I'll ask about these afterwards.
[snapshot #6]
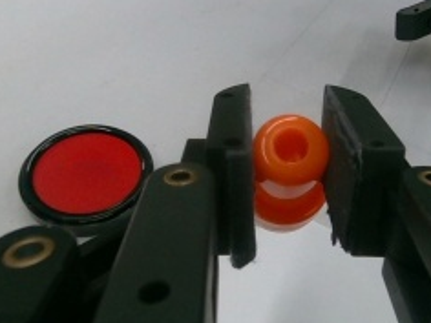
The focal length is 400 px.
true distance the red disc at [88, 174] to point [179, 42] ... 15.2cm
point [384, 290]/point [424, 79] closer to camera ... point [384, 290]
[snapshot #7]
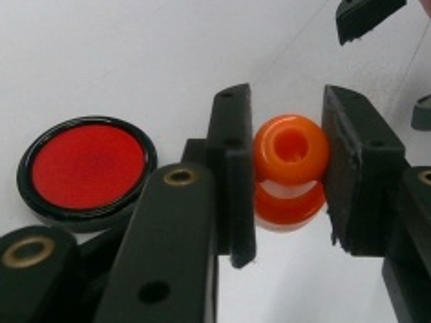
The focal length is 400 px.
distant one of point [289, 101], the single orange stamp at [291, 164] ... point [289, 101]
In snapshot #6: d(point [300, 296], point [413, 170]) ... 14.1cm
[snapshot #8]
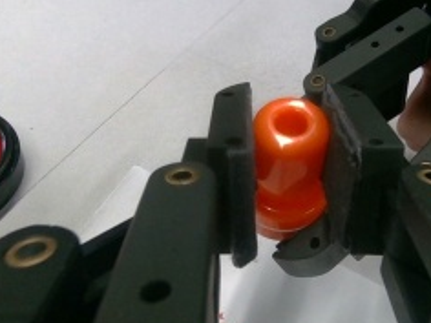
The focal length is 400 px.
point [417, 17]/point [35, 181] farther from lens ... point [35, 181]
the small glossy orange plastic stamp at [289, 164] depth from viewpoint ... 9.5cm
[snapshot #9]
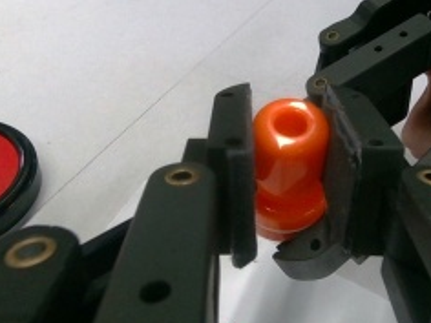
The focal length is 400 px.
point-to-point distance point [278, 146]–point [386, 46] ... 6.4cm
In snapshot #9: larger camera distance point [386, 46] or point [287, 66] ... point [287, 66]
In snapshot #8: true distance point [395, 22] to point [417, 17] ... 0.7cm
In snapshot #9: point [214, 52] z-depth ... 28.4cm
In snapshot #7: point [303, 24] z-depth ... 33.2cm
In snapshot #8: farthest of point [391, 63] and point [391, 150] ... point [391, 63]
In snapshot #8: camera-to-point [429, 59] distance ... 13.6cm
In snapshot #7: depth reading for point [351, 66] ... 30.1cm
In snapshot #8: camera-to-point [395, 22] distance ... 12.8cm
